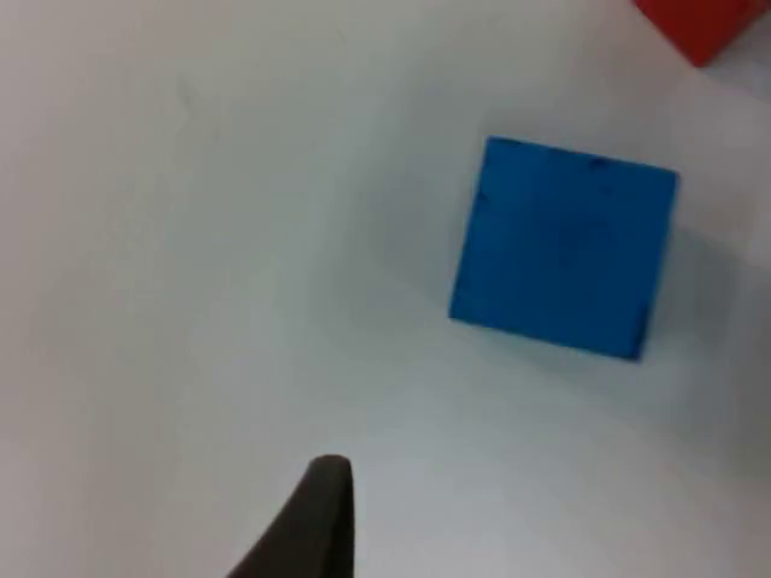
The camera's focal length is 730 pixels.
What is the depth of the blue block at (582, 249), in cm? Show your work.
Actual size ≈ 4.9 cm
Edge pixels: (469, 225), (661, 267)
Size in pixels = √((661 − 469)² + (267 − 225)²) = 197 px
Distance = focal length × actual size ÷ size in pixels = 730 × 4.9 ÷ 197 = 18.2 cm
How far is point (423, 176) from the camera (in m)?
0.24
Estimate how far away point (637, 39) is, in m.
0.24
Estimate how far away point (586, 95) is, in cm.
23.7
